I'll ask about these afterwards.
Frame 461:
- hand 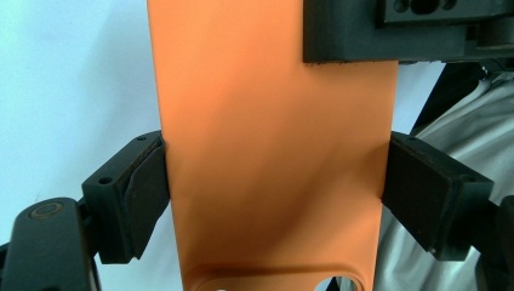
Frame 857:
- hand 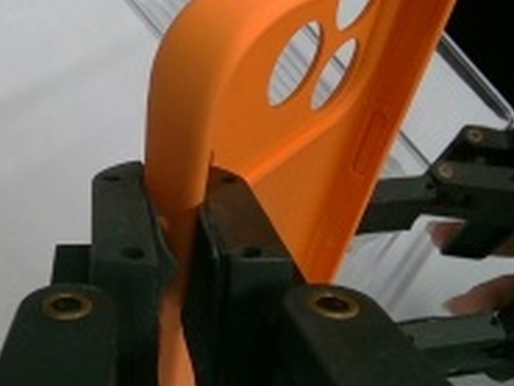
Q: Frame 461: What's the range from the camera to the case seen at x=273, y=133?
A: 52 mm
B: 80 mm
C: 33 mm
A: B
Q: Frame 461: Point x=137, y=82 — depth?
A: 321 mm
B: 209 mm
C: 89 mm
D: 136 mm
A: D
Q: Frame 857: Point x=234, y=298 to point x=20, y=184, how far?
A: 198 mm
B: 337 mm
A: A
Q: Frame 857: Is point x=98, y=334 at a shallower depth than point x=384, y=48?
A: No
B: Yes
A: B
